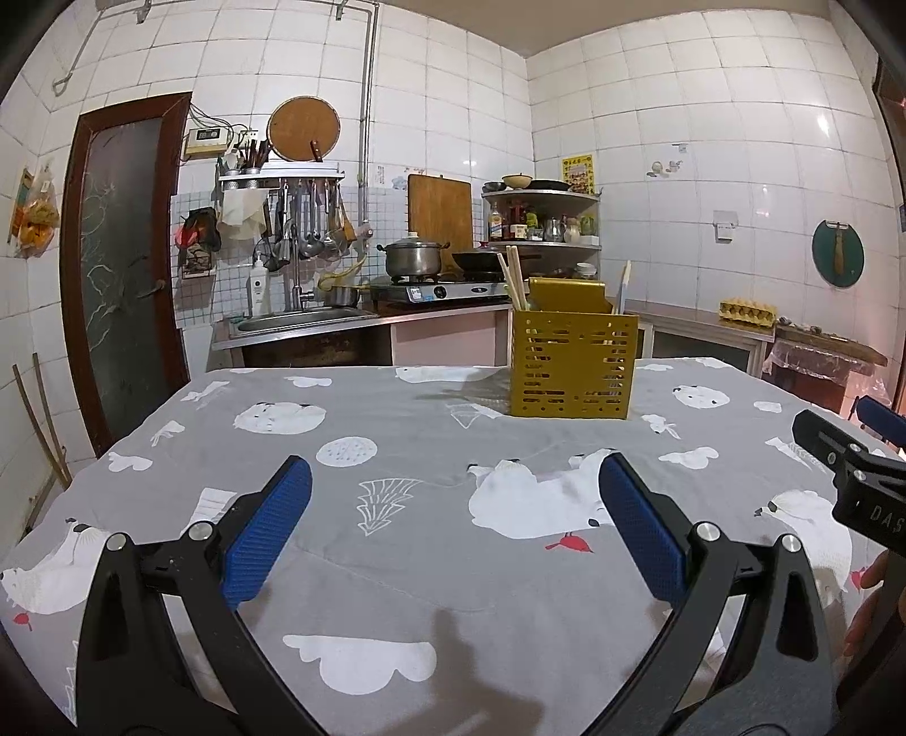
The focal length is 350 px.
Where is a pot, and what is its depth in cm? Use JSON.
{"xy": [413, 257], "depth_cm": 142.4}
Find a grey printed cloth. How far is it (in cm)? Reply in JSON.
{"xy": [419, 442], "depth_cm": 35.6}
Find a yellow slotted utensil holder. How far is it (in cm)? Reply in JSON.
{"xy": [571, 366], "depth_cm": 39.5}
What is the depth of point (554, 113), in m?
1.999
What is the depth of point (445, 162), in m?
1.829
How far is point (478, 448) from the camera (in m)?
0.343
